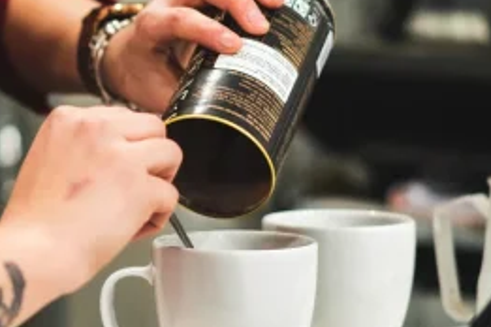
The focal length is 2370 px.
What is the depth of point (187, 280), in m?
1.211
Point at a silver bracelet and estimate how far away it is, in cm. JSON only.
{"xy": [100, 53], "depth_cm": 153.4}
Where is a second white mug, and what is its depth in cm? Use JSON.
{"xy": [354, 292], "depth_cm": 128.8}
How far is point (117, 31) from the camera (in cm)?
152.8
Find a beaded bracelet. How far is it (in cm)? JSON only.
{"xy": [100, 42], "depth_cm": 153.8}
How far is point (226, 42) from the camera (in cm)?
123.2
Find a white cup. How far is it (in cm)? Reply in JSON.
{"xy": [226, 320], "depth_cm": 120.8}
